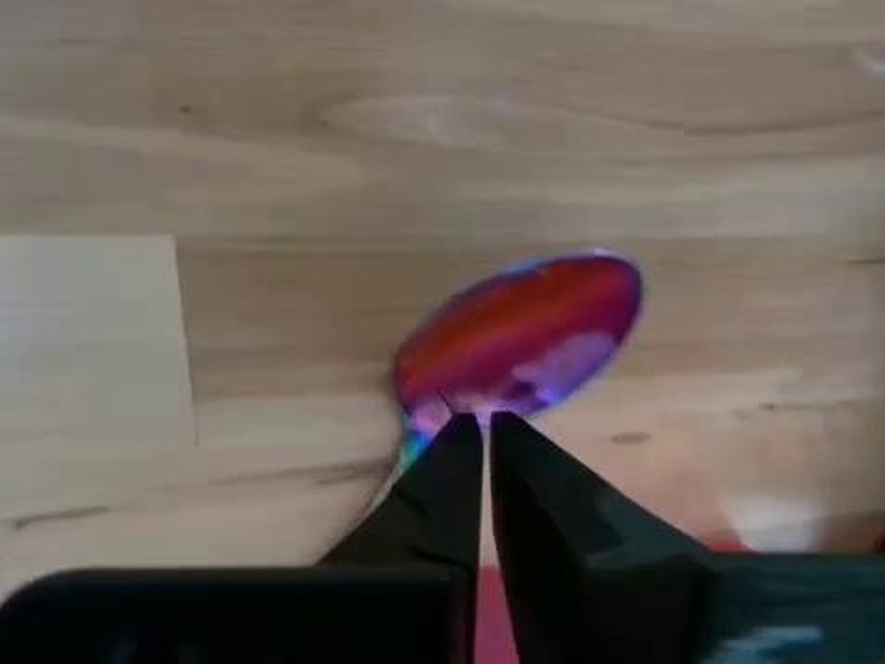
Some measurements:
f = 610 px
Report the longest visible dimension of the small iridescent rainbow metal spoon. Give it in centimetres. Answer in JSON.
Answer: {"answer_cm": 5.5}
